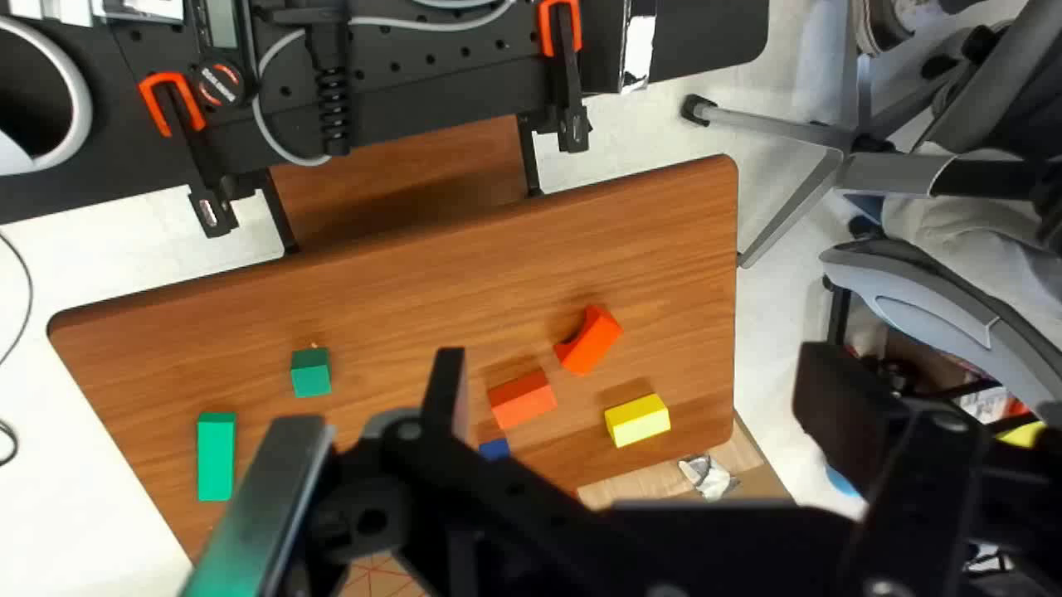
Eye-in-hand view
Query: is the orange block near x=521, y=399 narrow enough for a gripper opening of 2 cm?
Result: nope
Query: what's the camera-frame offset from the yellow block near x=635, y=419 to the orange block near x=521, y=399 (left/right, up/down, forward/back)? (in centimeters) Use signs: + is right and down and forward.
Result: [-11.9, -3.1, -5.3]
